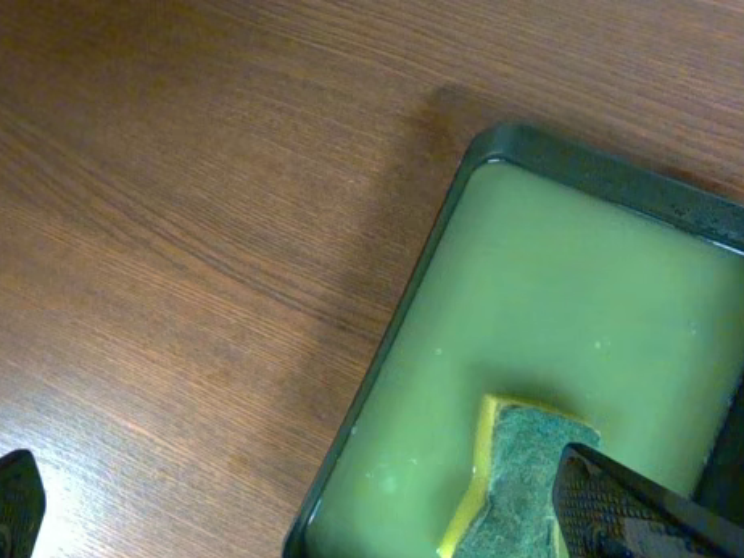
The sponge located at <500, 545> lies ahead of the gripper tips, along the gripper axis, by 11 cm.
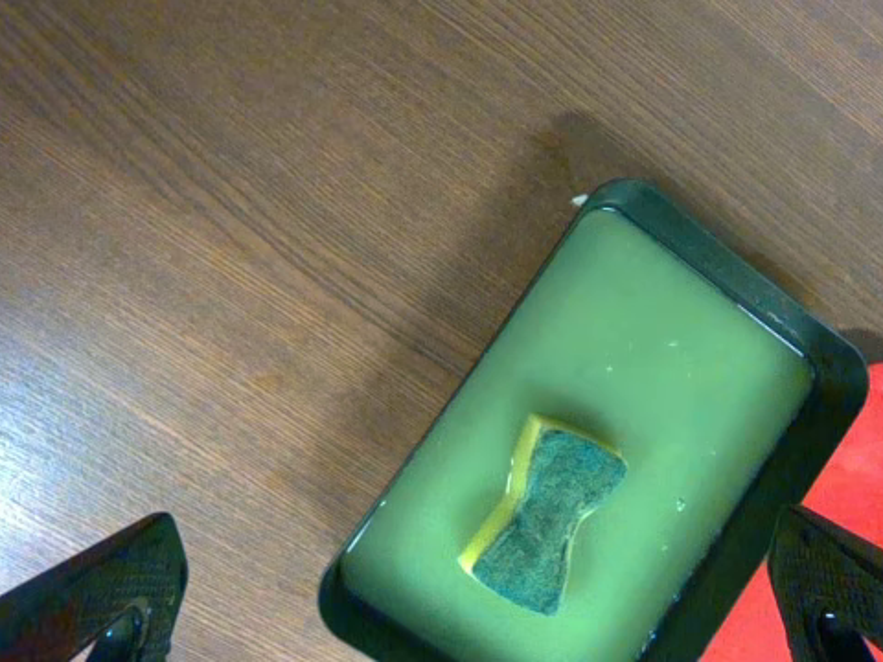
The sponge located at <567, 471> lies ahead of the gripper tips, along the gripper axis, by 18 cm.
